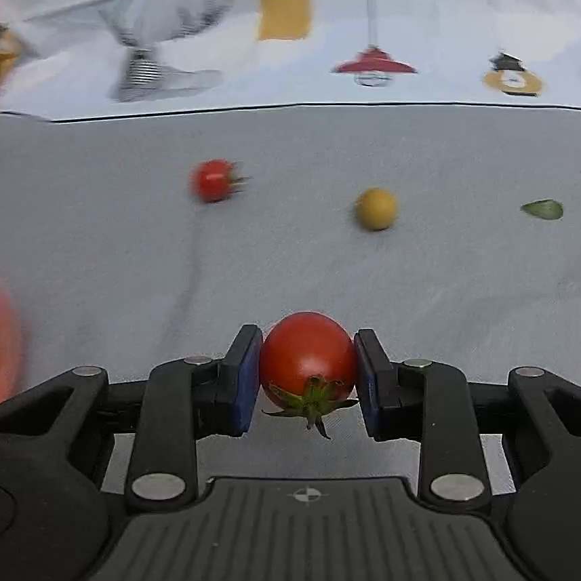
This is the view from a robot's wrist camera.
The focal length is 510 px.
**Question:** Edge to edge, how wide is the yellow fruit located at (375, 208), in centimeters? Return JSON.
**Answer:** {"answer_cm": 2.9}

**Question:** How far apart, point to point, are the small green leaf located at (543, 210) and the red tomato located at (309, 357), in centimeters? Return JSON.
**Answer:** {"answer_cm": 26.6}

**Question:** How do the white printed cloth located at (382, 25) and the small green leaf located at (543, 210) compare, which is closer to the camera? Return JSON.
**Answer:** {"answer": "small green leaf"}

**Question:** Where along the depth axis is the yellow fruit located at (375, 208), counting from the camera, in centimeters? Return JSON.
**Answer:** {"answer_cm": 32.5}

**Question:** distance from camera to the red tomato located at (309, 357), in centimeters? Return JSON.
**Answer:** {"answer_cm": 12.4}

